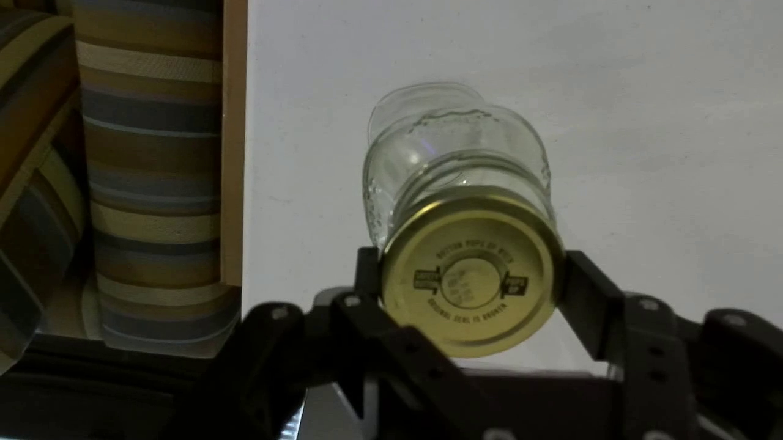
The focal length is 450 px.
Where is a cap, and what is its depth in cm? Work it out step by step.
Position in the image: (474, 254)
Endpoints: (403, 223), (548, 317)
Size in the image = sqrt((548 - 403)^2 + (317 - 223)^2) = 173 px
Actual size: about 6.2 cm
Depth = focal length * actual size / size in the image = 450 * 6.2 / 173 = 16.1 cm
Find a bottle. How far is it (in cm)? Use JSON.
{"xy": [457, 205], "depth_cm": 14.3}
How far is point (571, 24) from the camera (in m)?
0.292
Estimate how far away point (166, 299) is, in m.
0.414
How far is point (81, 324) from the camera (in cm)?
44.6
